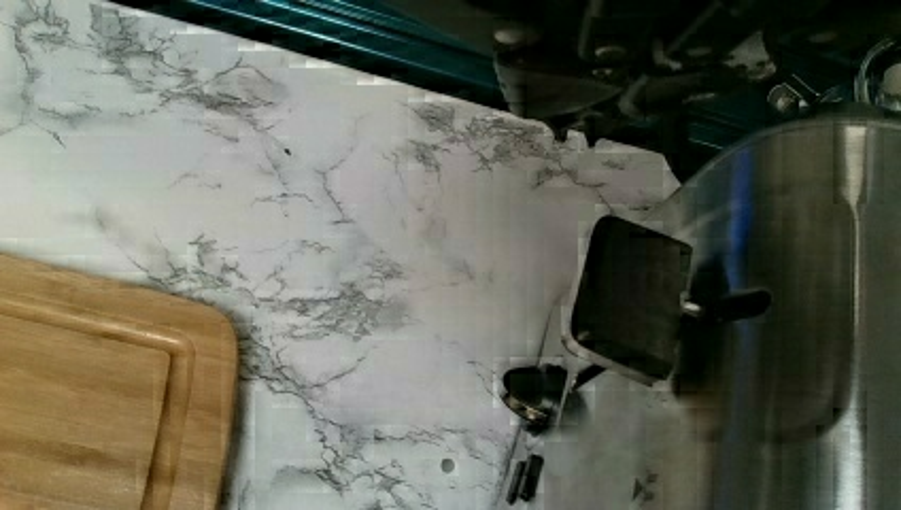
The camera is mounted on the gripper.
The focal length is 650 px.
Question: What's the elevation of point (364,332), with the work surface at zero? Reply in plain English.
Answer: It's 0mm up.

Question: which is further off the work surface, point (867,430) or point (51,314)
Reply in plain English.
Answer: Point (867,430) is higher.

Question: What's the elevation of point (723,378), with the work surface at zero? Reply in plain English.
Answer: It's 160mm up.

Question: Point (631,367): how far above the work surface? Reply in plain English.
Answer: It's 153mm up.

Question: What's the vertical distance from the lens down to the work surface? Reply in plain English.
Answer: The camera is at 291mm.

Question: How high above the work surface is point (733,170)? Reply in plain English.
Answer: Its height is 157mm.

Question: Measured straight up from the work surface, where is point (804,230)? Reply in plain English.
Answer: Its height is 173mm.

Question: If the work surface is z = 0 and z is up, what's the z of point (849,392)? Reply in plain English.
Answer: Its height is 180mm.

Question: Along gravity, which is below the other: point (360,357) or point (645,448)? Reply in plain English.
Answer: It's point (360,357).

